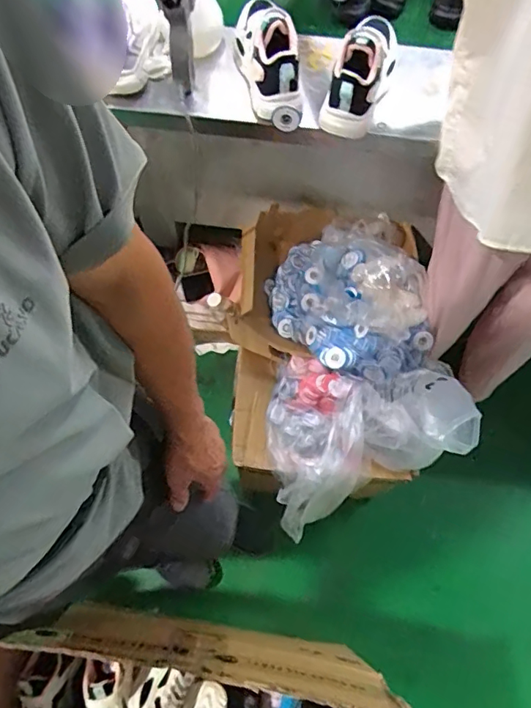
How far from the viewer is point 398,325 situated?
3.515 ft

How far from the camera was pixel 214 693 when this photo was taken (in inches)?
39.33

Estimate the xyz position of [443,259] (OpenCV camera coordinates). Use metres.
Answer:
(0.357, -0.191, 1.000)

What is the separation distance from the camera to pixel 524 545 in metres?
1.293

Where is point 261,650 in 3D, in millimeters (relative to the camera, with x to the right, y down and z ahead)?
(-6, 508, 867)

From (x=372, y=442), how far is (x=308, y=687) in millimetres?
426

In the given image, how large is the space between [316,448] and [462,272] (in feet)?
1.494

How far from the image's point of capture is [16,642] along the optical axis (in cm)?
74.2

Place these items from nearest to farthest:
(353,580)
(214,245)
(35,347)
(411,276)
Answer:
(35,347)
(411,276)
(353,580)
(214,245)

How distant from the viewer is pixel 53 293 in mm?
245

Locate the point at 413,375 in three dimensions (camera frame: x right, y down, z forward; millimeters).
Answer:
(312, 45, 1054)

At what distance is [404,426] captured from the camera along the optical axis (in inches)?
37.44

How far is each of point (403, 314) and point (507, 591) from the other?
2.545 ft

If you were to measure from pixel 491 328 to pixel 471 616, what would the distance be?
2.375ft

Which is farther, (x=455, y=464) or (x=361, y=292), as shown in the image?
(x=455, y=464)

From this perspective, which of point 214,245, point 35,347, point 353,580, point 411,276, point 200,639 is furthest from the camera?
point 214,245

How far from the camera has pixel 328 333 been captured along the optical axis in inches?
44.16

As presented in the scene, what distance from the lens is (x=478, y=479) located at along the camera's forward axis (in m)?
1.341

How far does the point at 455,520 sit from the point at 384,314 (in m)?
0.641

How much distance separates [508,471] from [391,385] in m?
0.551

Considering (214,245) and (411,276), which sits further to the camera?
(214,245)

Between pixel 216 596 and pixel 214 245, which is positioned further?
pixel 214 245

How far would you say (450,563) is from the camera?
4.294ft
